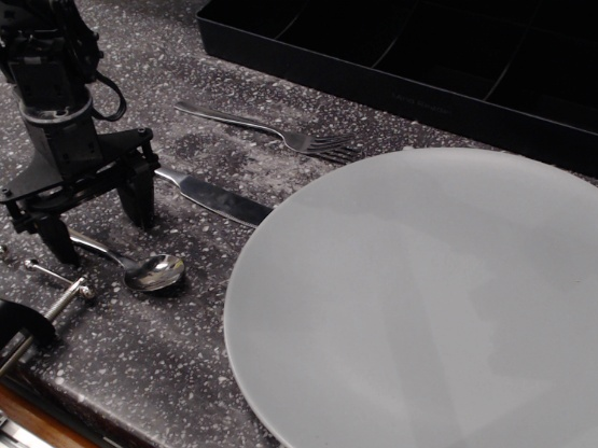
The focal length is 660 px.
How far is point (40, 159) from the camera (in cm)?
41.0
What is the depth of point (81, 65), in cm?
35.4
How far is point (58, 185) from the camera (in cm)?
39.8
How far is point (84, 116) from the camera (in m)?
0.371
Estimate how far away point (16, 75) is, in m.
0.348
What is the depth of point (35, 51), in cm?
34.9
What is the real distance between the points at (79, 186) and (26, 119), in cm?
6.5
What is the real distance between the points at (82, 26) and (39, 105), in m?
0.049
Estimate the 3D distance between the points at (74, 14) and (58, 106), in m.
0.051
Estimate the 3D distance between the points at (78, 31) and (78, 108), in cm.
4.3
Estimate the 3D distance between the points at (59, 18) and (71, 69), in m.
0.040
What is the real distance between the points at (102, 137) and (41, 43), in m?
0.081
